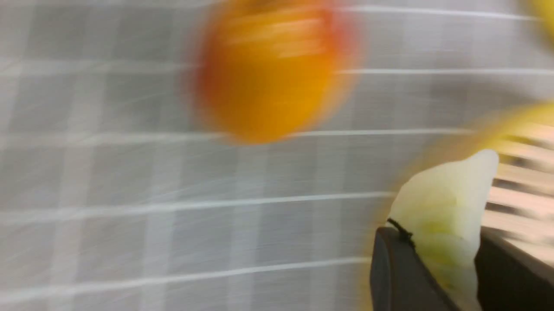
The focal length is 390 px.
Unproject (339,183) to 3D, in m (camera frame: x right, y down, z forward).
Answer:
(0.036, 0.014, 0.234)

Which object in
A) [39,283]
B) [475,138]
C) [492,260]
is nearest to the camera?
[492,260]

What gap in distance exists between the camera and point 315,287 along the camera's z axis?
0.747 feet

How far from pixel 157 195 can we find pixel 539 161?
0.233 metres

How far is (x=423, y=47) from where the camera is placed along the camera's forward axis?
0.246m

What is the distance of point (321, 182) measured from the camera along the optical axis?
0.762ft

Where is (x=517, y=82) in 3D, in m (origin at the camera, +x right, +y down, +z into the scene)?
(0.154, -0.050, 0.253)

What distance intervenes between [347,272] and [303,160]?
0.233ft

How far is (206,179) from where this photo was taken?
0.733ft

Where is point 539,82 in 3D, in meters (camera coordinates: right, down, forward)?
(0.170, -0.051, 0.256)

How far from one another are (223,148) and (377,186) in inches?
3.75

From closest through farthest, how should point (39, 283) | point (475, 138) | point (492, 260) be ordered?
point (492, 260) → point (39, 283) → point (475, 138)

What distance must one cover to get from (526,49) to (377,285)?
8.85 inches

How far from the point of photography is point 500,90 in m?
0.251

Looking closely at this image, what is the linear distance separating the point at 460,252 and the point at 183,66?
0.177 m

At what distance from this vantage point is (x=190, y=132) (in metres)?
0.224

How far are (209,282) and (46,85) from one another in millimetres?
141

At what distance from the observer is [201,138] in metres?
0.225

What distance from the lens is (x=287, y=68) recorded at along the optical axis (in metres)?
0.183

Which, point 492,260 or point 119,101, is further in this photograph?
point 119,101

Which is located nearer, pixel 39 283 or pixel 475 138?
pixel 39 283

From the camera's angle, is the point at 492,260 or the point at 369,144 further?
the point at 369,144

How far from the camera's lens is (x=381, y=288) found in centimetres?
10.1
